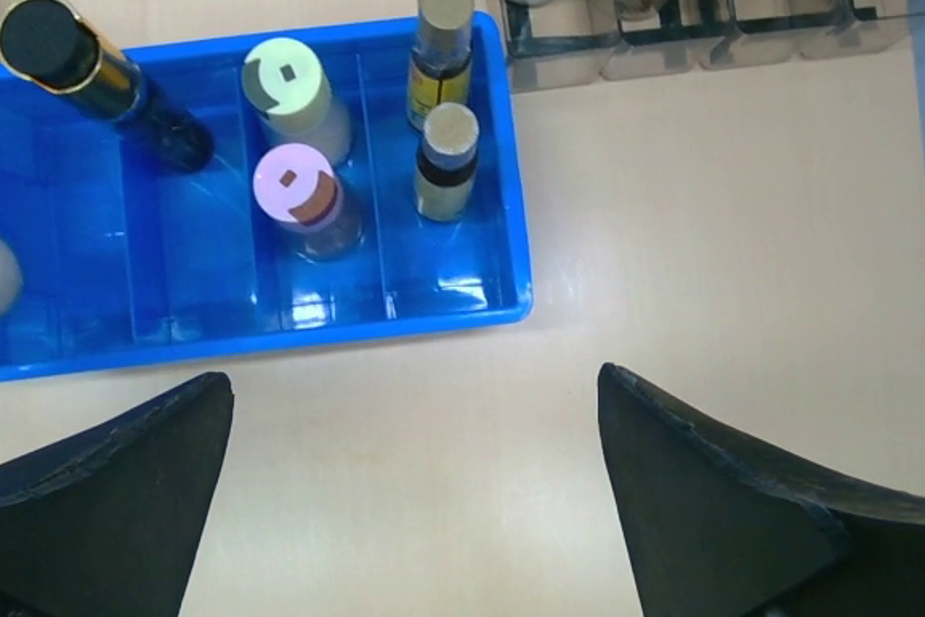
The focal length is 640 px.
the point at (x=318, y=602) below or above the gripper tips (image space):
below
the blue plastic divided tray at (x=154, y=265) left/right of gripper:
left
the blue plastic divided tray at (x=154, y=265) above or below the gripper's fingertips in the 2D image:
above
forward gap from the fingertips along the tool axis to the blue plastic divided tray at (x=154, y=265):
22.8 centimeters
